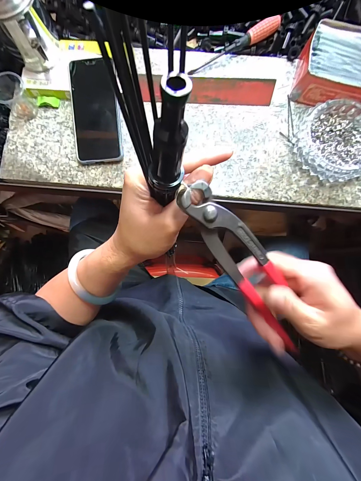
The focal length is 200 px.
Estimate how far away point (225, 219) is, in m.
0.166
